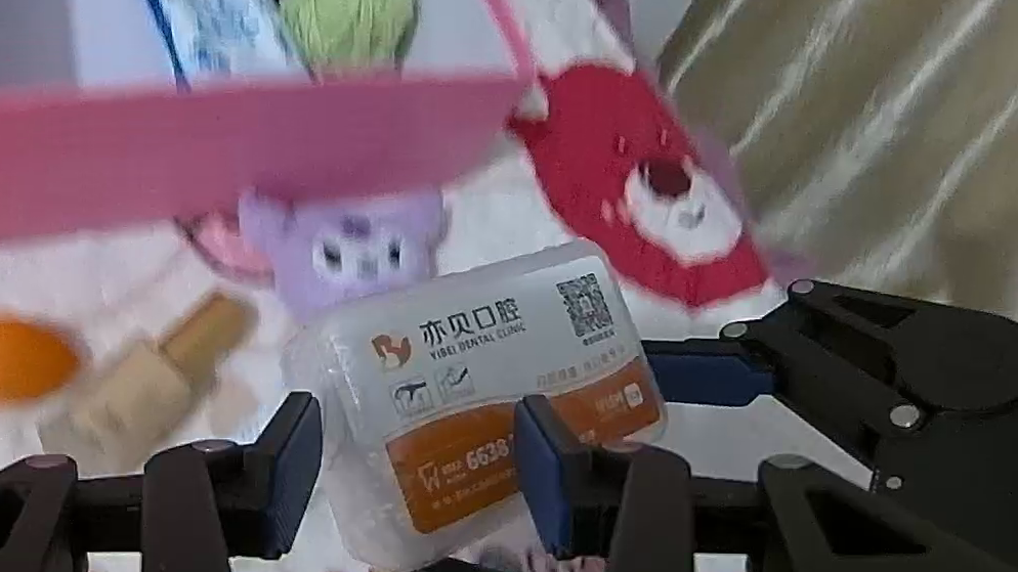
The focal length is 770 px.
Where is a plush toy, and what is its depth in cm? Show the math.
Position in the image: (363, 247)
Edge pixels: (265, 257), (433, 254)
Span in pixels = sqrt((433 - 265)**2 + (257 - 254)**2) = 168 px
Real span ~ 8.5 cm
Distance = focal length * real span / span in pixels = 770 * 8.5 / 168 = 39.0 cm
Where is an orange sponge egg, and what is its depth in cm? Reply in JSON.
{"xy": [9, 358], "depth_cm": 28.5}
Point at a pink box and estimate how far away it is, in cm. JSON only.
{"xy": [49, 122], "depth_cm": 26.2}
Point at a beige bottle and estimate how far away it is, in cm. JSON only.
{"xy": [124, 413], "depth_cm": 29.6}
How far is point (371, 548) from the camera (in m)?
0.15
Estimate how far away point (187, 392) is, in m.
0.31
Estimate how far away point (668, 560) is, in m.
0.07
